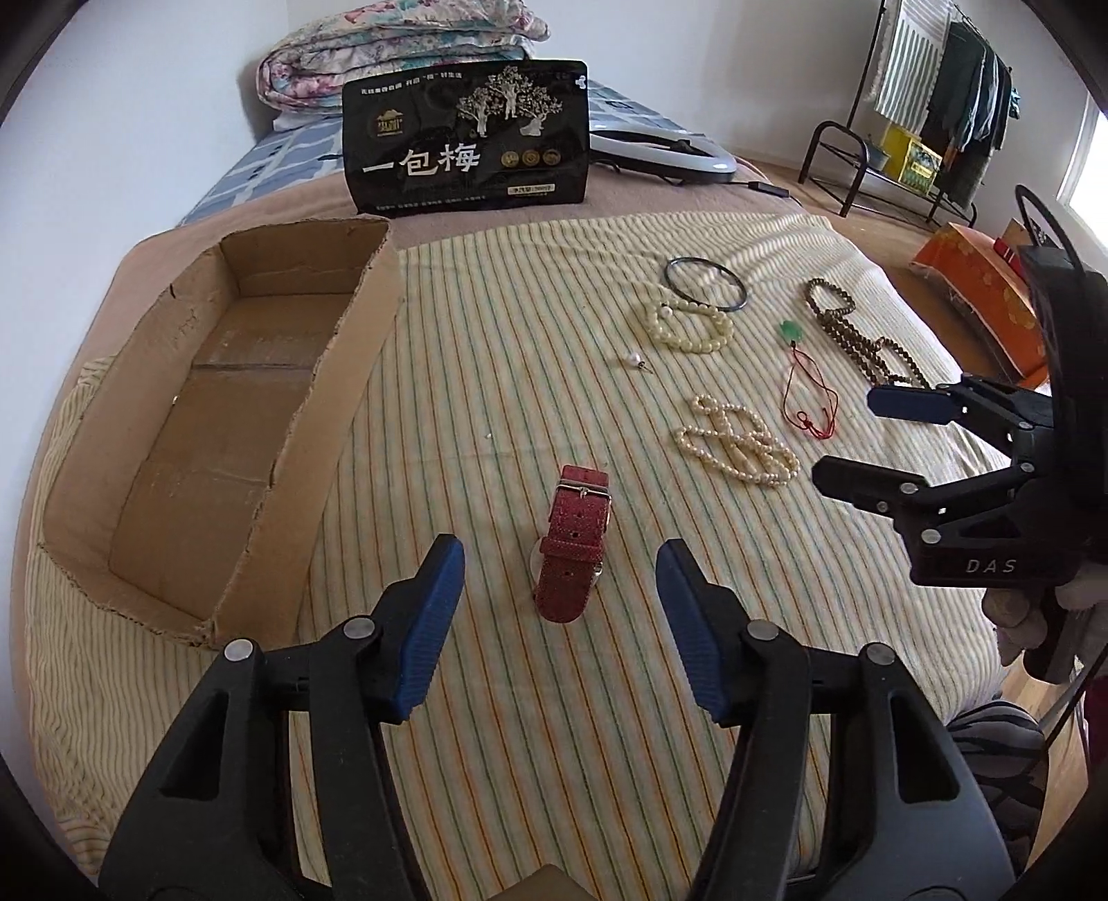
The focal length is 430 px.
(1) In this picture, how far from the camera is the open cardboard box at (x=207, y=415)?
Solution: 20.8 cm
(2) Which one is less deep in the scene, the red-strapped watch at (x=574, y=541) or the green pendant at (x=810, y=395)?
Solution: the red-strapped watch
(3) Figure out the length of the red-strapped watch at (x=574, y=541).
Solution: 5.8 cm
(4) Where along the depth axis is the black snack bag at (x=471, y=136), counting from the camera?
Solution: 32.5 cm
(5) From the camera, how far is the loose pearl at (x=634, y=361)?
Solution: 25.4 cm
